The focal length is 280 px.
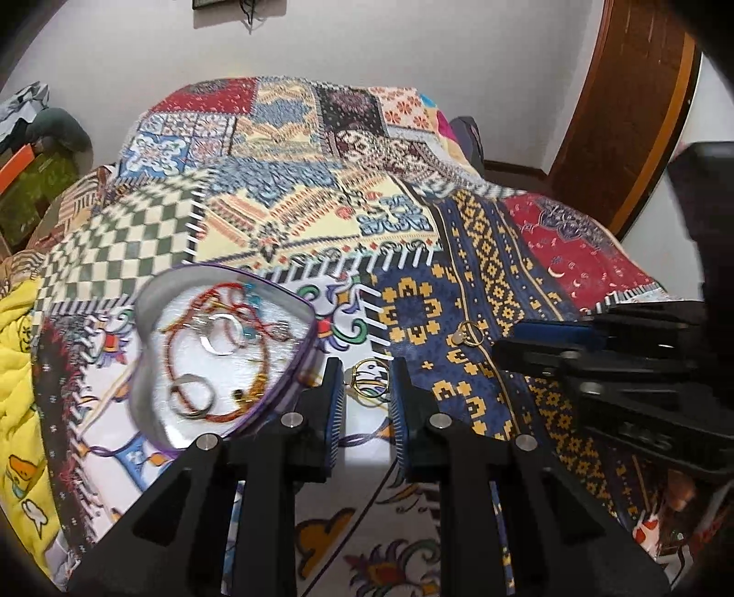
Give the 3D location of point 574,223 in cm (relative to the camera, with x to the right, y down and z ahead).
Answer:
(20.1, -7.1, 21.6)

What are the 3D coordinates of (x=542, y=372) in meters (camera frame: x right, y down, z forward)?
(0.081, 0.035, 0.109)

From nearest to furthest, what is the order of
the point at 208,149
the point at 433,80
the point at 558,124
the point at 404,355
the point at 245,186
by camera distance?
the point at 404,355, the point at 245,186, the point at 208,149, the point at 433,80, the point at 558,124

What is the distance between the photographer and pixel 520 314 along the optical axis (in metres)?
0.187

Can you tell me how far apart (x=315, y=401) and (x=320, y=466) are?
26mm

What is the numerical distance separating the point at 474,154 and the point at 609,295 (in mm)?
1378

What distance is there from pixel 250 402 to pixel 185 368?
3.7 centimetres

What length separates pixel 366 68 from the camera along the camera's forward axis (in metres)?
1.031

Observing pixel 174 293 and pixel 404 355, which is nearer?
pixel 174 293

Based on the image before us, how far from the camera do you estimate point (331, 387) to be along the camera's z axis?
96 millimetres

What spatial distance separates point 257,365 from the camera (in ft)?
0.386

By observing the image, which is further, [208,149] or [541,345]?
[208,149]

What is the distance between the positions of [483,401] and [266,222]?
17.7cm

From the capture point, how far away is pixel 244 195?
18.8cm

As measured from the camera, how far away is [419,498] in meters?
0.105

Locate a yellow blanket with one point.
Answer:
(18, 367)

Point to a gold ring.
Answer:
[367, 377]

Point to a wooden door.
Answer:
(619,115)

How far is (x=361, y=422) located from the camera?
5.04 inches

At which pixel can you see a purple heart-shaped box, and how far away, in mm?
(152, 362), 102 mm

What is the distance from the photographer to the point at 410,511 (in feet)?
0.330
